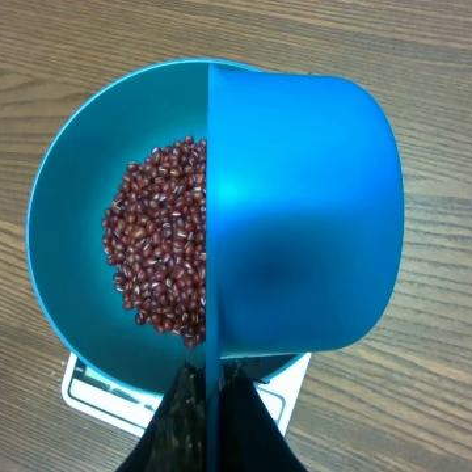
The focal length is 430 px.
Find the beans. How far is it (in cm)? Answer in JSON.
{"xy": [155, 243], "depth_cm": 25.2}
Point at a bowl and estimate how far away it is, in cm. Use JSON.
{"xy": [71, 249], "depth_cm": 24.6}
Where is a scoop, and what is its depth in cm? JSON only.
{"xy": [299, 211], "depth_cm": 9.0}
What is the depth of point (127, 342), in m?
0.235
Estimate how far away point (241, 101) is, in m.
0.096
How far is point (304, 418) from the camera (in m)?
0.282
